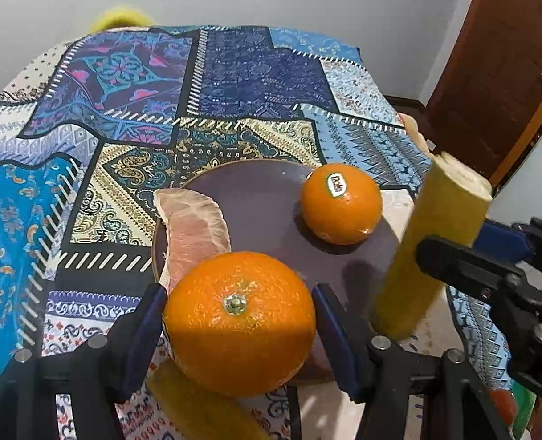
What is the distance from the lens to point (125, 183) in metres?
0.211

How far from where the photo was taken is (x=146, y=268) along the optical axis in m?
0.171

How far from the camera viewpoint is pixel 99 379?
0.052 meters

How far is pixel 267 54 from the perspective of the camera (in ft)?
1.259

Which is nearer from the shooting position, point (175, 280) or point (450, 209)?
point (450, 209)

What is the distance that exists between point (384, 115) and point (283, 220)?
291mm

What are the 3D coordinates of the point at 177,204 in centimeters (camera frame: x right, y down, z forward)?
(-6.2, -1.1, 17.7)

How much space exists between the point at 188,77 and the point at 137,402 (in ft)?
1.226

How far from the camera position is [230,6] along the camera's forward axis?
0.910 meters

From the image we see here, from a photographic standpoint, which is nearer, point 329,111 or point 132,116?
point 132,116

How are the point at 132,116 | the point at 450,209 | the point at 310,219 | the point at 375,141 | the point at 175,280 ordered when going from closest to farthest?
the point at 450,209, the point at 175,280, the point at 310,219, the point at 132,116, the point at 375,141

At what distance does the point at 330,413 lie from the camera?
5.56 inches

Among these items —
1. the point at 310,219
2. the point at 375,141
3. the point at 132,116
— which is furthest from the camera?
the point at 375,141

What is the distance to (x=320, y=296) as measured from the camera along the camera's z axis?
0.105 m

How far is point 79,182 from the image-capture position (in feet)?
0.632

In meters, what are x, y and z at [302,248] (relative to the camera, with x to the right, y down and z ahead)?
(0.024, 0.022, 0.211)

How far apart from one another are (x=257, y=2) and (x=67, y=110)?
1127 millimetres

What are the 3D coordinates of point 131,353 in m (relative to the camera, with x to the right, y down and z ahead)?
(-0.041, 0.041, 0.068)

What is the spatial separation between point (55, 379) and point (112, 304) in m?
0.106

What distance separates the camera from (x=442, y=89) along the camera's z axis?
160.6 centimetres

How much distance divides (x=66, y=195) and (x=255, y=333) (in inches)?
7.66

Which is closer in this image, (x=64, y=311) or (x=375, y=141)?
(x=64, y=311)

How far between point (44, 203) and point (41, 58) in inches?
11.90
